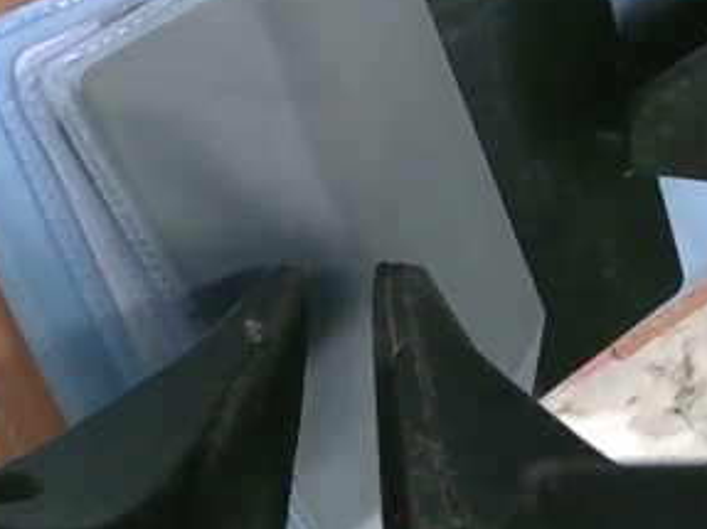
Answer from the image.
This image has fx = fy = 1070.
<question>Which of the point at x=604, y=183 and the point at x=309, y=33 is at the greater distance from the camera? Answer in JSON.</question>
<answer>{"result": "point at x=604, y=183"}</answer>
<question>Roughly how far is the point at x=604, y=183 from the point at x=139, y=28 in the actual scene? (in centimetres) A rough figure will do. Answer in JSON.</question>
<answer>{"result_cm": 8}</answer>
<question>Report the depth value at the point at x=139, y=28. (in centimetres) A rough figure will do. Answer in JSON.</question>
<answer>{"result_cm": 14}</answer>
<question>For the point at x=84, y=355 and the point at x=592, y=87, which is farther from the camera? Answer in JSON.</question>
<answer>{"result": "point at x=592, y=87"}</answer>
